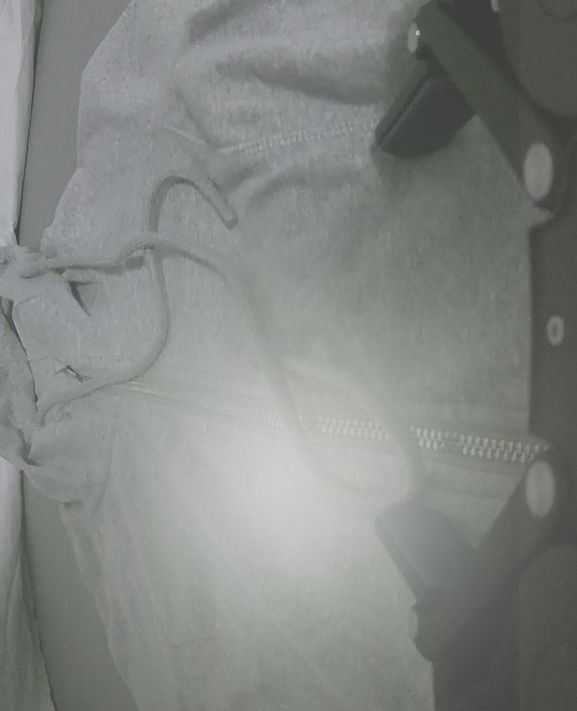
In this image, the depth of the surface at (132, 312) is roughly 11 inches.
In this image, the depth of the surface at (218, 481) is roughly 9 inches.
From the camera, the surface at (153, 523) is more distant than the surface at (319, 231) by 4 inches.
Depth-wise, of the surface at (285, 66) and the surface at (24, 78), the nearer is the surface at (285, 66).
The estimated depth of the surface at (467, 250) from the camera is 5 inches.
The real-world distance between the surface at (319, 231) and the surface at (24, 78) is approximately 18 inches.
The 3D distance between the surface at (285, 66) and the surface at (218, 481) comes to 7 inches.
